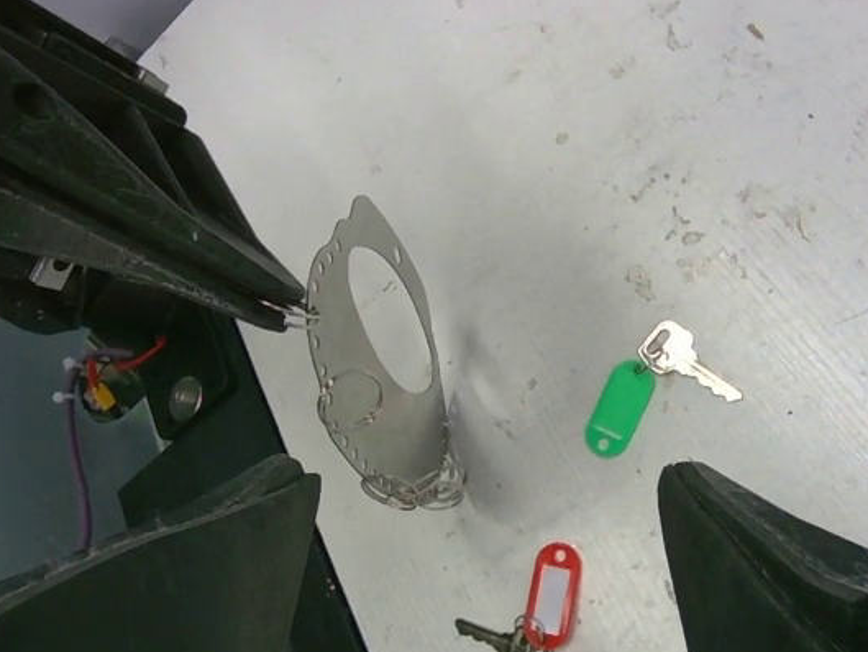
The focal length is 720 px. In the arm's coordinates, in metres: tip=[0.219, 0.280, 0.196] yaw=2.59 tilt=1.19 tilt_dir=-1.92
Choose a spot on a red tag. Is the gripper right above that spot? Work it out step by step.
Red tag: pixel (553, 592)
Spot straight below the gripper: (689, 532)
Offset right in the image: about -0.064 m
Offset up in the image: about -0.026 m
Image right, in the arm's axes = (cos(yaw), sin(yaw)) = (cos(2.59), sin(2.59)) = (-0.852, 0.524)
Image up, in the arm's axes = (-sin(yaw), cos(yaw)) = (-0.524, -0.852)
Move = offset right * image right + offset up * image up = -0.064 * (-0.852, 0.524) + (-0.026) * (-0.524, -0.852) = (0.068, -0.011) m
New position = tip + move = (0.219, 0.280) + (0.068, -0.011) = (0.287, 0.269) m
Length of the move = sqrt(0.068^2 + (-0.011)^2) = 0.069 m
Lined up (within 0.02 m)? 0.069 >= 0.02, so no
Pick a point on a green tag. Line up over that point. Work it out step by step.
Green tag: pixel (627, 394)
Spot straight below the gripper: (689, 532)
Offset right in the image: about -0.025 m
Offset up in the image: about 0.065 m
Image right, in the arm's axes = (cos(yaw), sin(yaw)) = (cos(2.59), sin(2.59)) = (-0.852, 0.524)
Image up, in the arm's axes = (-sin(yaw), cos(yaw)) = (-0.524, -0.852)
Move = offset right * image right + offset up * image up = -0.025 * (-0.852, 0.524) + 0.065 * (-0.524, -0.852) = (-0.013, -0.068) m
New position = tip + move = (0.219, 0.280) + (-0.013, -0.068) = (0.206, 0.212) m
Length of the move = sqrt((-0.013)^2 + (-0.068)^2) = 0.069 m
Lined up before moving (within 0.02 m)? 0.069 >= 0.02, so no
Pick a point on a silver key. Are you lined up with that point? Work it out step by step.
Silver key: pixel (665, 353)
Spot straight below the gripper: (689, 532)
Offset right in the image: about -0.005 m
Offset up in the image: about 0.083 m
Image right, in the arm's axes = (cos(yaw), sin(yaw)) = (cos(2.59), sin(2.59)) = (-0.852, 0.524)
Image up, in the arm's axes = (-sin(yaw), cos(yaw)) = (-0.524, -0.852)
Move = offset right * image right + offset up * image up = -0.005 * (-0.852, 0.524) + 0.083 * (-0.524, -0.852) = (-0.039, -0.073) m
New position = tip + move = (0.219, 0.280) + (-0.039, -0.073) = (0.180, 0.207) m
Length of the move = sqrt((-0.039)^2 + (-0.073)^2) = 0.083 m
Lined up (within 0.02 m)? 0.083 >= 0.02, so no
